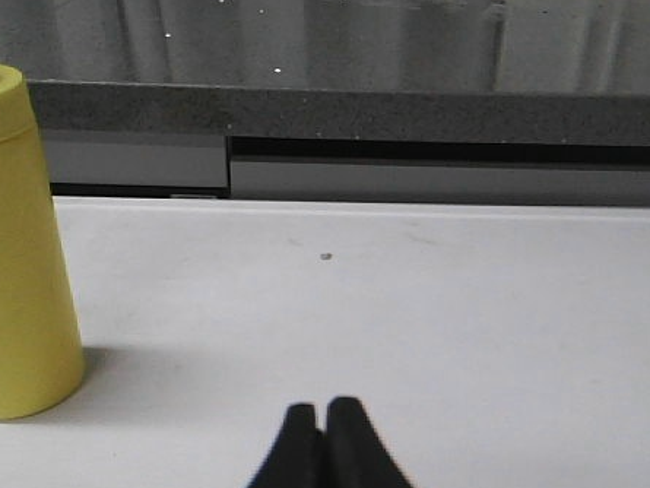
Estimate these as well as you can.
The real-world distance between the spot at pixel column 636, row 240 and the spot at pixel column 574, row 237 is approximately 4.5cm.
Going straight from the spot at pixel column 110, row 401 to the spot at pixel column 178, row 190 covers 26.7cm.
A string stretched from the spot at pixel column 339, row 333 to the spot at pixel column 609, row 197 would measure 29.5cm.
